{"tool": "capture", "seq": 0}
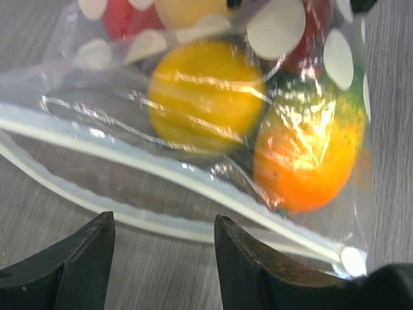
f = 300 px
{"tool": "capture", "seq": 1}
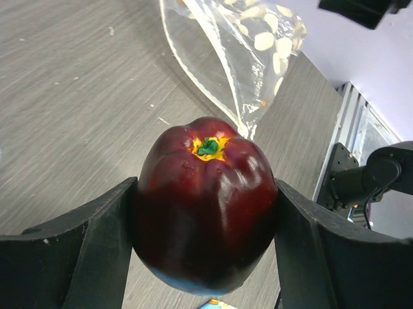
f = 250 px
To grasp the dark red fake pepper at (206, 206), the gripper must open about 6.7 centimeters.
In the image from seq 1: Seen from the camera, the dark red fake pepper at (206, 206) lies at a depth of 9.5 centimeters.
